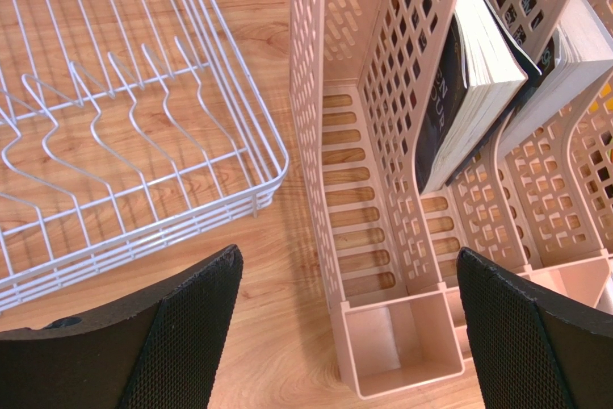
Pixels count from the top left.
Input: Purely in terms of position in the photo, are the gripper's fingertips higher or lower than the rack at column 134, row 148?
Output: The gripper's fingertips are lower in the photo.
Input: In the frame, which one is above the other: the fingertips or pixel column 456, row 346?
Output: In the frame, the fingertips are above pixel column 456, row 346.
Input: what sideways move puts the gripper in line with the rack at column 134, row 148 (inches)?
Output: Around 8.9 in to the left.
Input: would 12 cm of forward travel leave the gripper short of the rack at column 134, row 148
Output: yes
